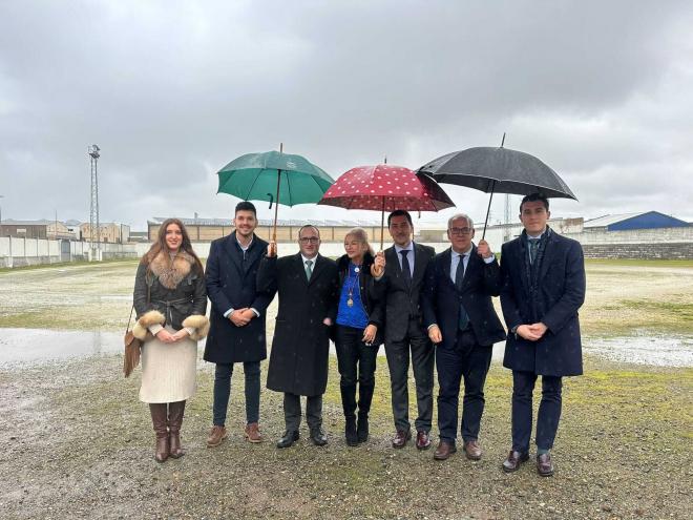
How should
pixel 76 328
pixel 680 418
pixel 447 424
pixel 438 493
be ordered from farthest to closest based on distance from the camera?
pixel 76 328 > pixel 680 418 > pixel 447 424 > pixel 438 493

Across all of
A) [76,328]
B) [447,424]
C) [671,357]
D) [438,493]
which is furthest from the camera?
[76,328]

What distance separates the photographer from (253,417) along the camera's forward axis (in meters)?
4.44

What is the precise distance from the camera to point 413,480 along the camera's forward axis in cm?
368

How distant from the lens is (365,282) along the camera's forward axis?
4258mm

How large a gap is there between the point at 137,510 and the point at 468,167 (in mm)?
3359

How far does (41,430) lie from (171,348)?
1.85m

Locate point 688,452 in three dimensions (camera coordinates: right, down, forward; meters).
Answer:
(2.94, 1.66, 4.18)

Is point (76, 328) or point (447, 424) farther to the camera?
point (76, 328)

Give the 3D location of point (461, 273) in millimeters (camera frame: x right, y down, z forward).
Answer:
(976, 116, 4113)

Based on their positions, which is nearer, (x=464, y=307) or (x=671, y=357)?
(x=464, y=307)

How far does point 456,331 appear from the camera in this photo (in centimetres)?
407

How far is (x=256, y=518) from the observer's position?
3.16 m

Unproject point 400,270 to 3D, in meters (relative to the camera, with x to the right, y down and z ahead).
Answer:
(0.47, 0.09, 4.24)

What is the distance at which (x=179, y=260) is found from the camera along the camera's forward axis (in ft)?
13.6

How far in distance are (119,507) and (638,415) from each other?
4.95 meters

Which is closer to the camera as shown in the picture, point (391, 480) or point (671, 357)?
point (391, 480)

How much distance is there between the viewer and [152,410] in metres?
4.08

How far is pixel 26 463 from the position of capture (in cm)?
399

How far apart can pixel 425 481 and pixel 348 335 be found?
132 cm

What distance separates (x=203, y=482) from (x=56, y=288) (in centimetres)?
2056

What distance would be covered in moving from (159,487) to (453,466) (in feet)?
7.42

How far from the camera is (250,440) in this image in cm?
439
